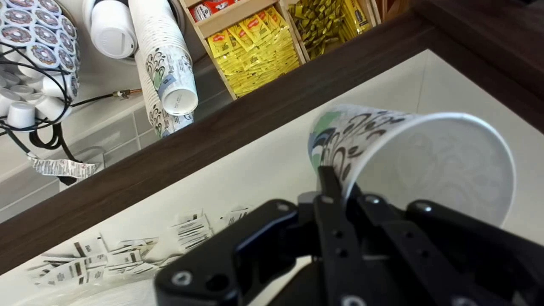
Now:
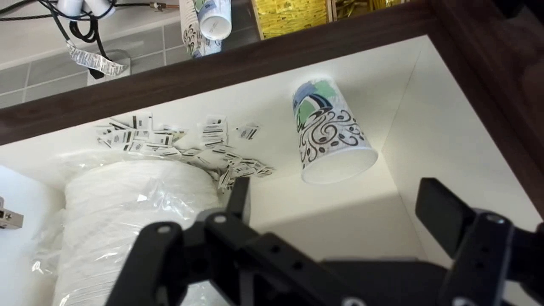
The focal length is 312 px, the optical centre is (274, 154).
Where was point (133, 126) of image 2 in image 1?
[80, 255]
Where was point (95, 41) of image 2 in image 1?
[60, 146]
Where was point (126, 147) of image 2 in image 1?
[81, 280]
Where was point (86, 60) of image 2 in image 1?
[53, 168]
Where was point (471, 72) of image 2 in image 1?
[508, 79]
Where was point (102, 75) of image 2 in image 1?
[74, 179]
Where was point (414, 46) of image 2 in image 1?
[415, 66]
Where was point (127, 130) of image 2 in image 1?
[73, 262]
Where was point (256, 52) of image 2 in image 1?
[220, 122]
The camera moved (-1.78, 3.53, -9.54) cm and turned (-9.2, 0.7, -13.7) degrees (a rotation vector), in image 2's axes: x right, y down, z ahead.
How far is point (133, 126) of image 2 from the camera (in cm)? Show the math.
In image 1: (80, 255)
Lens distortion: small
Corrected for the turn = (80, 255) rotated by (9.2, -0.7, 13.7) degrees = (68, 155)
Parallax in x = 68 − 133 = -65 px
Pixels from centre = 68 − 274 = -206 px
Depth = (focal length × move right − pixels from centre × move ahead) ÷ parallax = (312 × (-1.78) − (-206) × (-9.54)) ÷ (-65) = (-555.36 − 1965.24) ÷ (-65) = -2520.6 ÷ (-65) = 38.8 cm
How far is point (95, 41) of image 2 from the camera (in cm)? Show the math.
In image 1: (60, 146)
Lens distortion: small
Corrected for the turn = (60, 146) rotated by (9.2, -0.7, 13.7) degrees = (62, 42)
Parallax in x = 62 − 95 = -33 px
Pixels from centre = 62 − 274 = -212 px
Depth = (focal length × move right − pixels from centre × move ahead) ÷ parallax = (312 × (-1.78) − (-212) × (-9.54)) ÷ (-33) = (-555.36 − 2022.48) ÷ (-33) = -2577.84 ÷ (-33) = 78.1 cm
